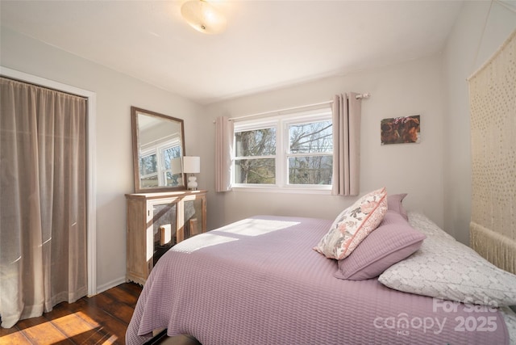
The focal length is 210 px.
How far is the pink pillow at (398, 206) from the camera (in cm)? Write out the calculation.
Opposite edges: (406, 193), (406, 220)
Real span ≈ 22.9 cm
Span in pixels = 220 - 193 = 27 px
Distance from the camera = focal length · real span / span in pixels = 210 · 22.9 / 27 = 178.1 cm
